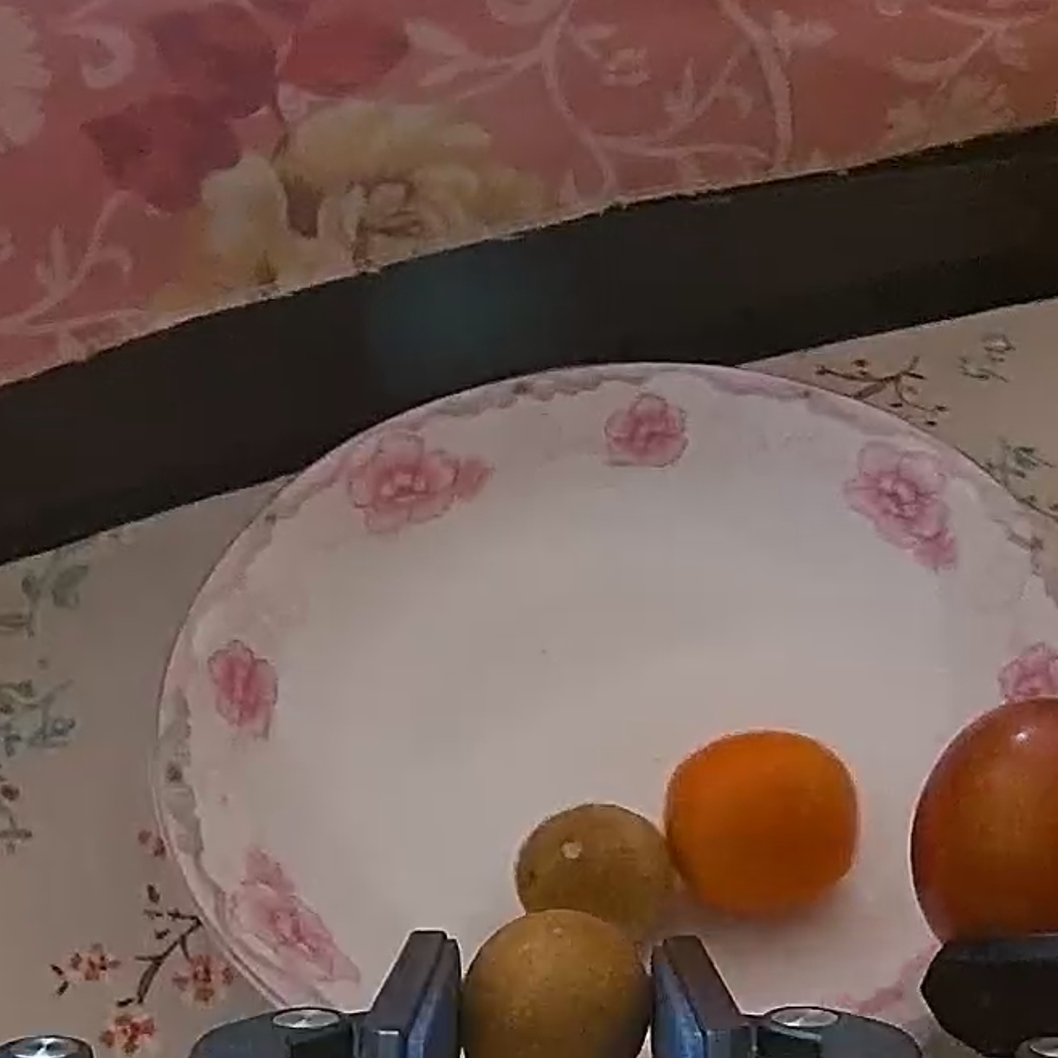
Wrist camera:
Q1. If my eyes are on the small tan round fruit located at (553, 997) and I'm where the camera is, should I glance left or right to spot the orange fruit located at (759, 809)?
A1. Right

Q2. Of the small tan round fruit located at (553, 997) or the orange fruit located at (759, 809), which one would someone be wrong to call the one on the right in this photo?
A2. The small tan round fruit

